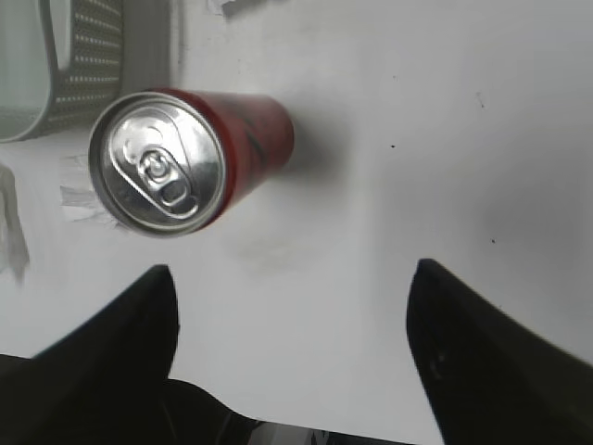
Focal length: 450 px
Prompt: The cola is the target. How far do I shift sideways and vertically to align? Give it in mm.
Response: The horizontal and vertical correction to target the cola is 40 mm to the left and 20 mm up.

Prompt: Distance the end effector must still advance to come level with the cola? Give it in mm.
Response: The forward offset of the cola from the gripper's fingertips along the gripper's pointing direction is 61 mm.

